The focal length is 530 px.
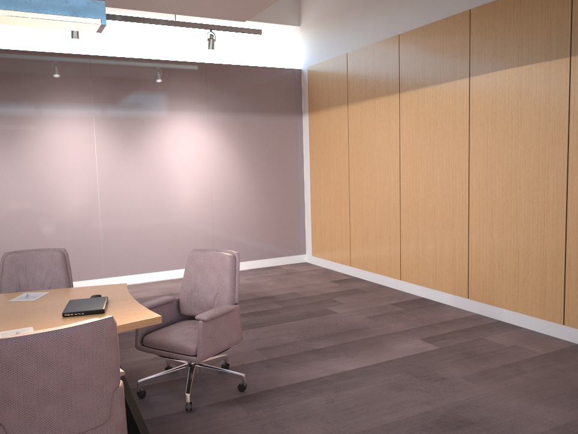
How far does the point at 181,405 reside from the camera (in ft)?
11.6

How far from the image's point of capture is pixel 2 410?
6.79 ft

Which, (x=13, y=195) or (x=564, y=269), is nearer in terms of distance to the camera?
(x=564, y=269)

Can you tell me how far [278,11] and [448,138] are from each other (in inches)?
150

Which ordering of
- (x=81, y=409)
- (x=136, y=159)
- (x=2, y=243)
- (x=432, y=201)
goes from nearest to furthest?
(x=81, y=409)
(x=432, y=201)
(x=2, y=243)
(x=136, y=159)

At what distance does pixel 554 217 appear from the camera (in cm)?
458

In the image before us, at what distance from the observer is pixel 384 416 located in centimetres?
330

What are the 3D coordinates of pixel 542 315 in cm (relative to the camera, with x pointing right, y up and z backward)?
(227, -88, -474)

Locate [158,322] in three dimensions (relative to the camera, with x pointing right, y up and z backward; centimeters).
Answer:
(-72, -59, -296)

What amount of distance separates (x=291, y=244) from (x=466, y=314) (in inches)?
140

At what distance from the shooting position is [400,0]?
6148mm

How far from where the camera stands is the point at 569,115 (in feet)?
14.4

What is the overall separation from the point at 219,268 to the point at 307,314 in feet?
6.47

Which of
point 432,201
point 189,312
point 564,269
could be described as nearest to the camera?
point 189,312

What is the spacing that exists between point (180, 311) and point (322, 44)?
507 centimetres

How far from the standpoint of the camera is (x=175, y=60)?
771cm

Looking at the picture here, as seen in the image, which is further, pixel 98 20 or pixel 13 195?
pixel 13 195

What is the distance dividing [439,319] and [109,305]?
131 inches

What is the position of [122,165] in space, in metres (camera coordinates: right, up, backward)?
(-2.24, 0.69, -7.15)

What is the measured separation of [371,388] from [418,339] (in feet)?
3.77

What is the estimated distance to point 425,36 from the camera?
5821mm

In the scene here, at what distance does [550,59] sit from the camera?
4.51 meters
